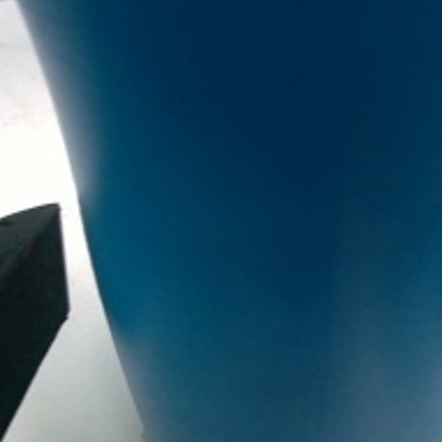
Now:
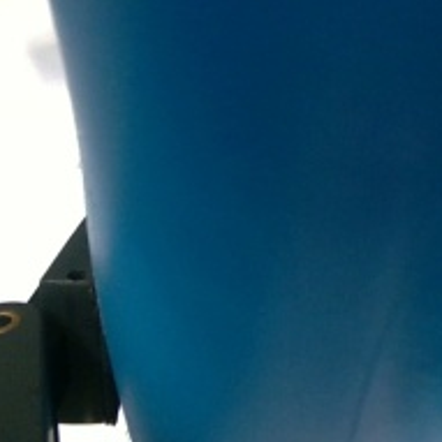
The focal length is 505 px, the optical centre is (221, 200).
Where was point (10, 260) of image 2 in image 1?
out of view
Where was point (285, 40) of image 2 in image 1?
out of view
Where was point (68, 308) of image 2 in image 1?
on the gripper
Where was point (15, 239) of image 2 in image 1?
out of view
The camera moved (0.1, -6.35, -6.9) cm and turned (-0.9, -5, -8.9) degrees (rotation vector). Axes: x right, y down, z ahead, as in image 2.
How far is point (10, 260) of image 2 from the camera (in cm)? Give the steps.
Match in image 1: out of view, so can't triangulate
Depth ≈ 29.0 cm
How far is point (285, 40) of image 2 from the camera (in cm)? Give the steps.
Match in image 1: out of view, so can't triangulate
Depth ≈ 3.6 cm
